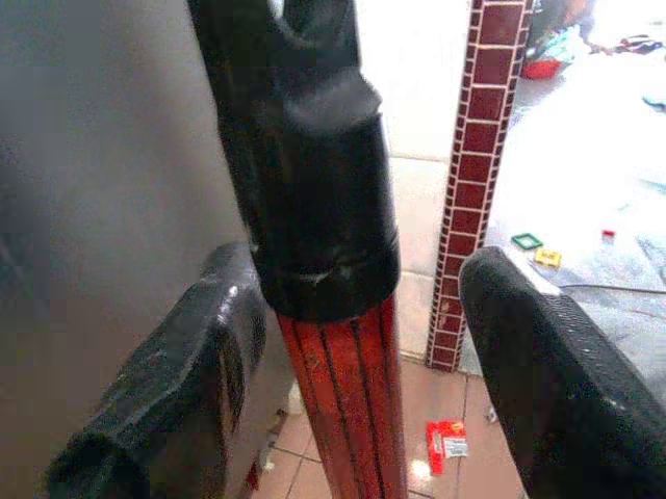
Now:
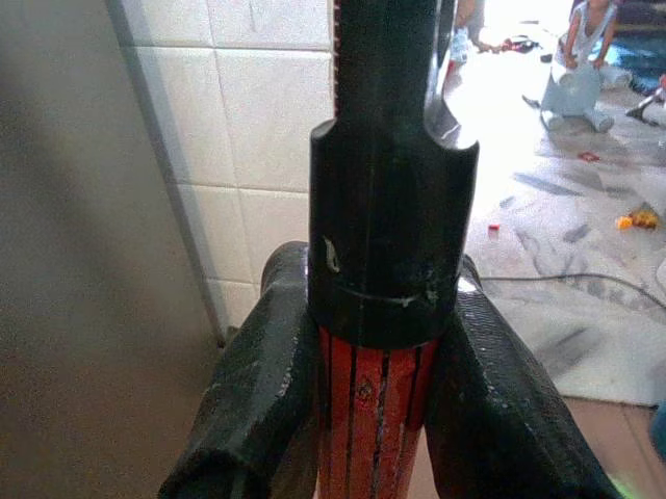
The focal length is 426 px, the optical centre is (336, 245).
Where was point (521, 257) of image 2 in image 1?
[644, 267]
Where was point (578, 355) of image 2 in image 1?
out of view
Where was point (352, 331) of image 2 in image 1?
on the gripper
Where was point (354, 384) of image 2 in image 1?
on the gripper
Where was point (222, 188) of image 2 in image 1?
hidden
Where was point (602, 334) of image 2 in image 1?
out of view
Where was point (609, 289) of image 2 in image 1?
out of view
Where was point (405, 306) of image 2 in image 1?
on the gripper
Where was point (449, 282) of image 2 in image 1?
on the gripper
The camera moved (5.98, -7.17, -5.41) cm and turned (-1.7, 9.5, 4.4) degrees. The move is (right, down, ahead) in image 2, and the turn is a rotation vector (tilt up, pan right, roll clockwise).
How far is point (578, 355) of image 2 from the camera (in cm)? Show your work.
Match in image 1: out of view, so can't triangulate
Depth: about 107.7 cm
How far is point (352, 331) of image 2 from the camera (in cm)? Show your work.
Match in image 1: it moves with the camera, so can't triangulate
Depth: about 6.3 cm
